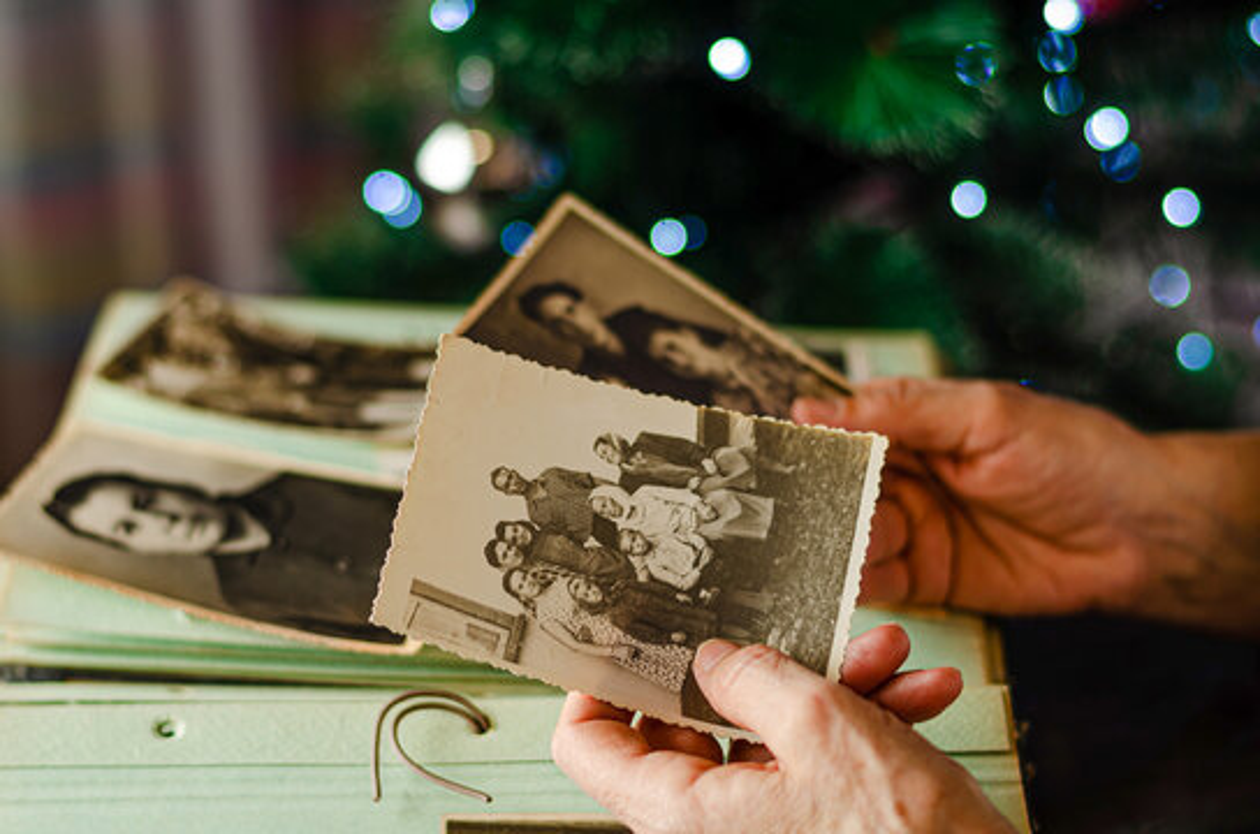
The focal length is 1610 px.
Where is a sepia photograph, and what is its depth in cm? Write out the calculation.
Pixel: (619, 531)
Endpoints: (401, 508), (860, 554)
Size in the image = √((860 − 401)² + (554 − 508)²) = 461 px
True size ≈ 12.5 cm
Distance = focal length × true size ÷ size in the image = 1610 × 12.5 ÷ 461 = 43.7 cm
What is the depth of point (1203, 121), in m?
0.64
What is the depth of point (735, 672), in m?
0.42
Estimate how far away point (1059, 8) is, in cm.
60.0
